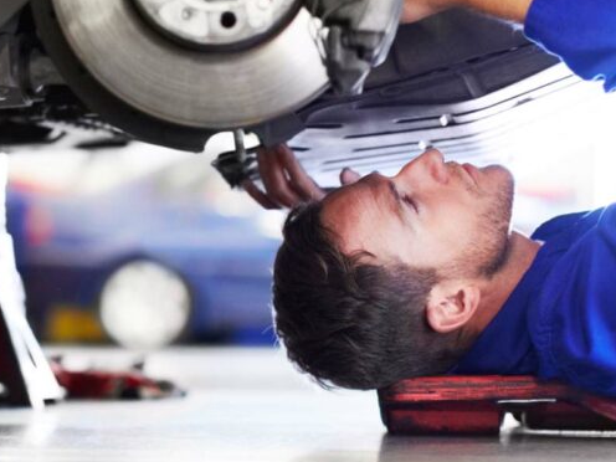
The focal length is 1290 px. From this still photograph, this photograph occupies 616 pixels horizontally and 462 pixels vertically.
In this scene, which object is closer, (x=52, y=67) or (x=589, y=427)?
(x=52, y=67)

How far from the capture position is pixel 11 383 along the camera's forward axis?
2202 millimetres

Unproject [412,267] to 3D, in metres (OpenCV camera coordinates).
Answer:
(0.13, 0.04, 1.60)

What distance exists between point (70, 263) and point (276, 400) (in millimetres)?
3232

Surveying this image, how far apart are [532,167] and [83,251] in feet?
11.5

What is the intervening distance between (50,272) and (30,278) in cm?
9

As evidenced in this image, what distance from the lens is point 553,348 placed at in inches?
59.6

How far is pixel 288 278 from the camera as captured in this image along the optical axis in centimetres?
169

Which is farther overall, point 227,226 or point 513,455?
point 227,226

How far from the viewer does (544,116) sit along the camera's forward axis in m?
1.88

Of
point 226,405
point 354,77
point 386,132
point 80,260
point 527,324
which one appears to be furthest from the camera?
point 80,260

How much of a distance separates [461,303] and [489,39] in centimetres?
32

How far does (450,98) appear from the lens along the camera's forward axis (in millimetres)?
1741

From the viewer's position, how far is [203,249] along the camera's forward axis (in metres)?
5.64

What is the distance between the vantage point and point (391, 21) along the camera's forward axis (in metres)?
1.25

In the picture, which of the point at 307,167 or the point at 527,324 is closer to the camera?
the point at 527,324

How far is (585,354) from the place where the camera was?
1.45m

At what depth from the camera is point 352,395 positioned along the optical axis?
2809mm

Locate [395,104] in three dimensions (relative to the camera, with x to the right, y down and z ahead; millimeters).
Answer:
(118, -171, 1764)

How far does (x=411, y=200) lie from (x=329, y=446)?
0.35 meters

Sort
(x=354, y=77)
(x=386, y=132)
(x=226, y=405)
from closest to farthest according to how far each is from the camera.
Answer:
1. (x=354, y=77)
2. (x=386, y=132)
3. (x=226, y=405)

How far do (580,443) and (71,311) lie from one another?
446 centimetres

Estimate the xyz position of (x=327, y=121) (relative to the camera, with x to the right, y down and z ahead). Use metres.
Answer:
(0.03, -0.15, 1.78)
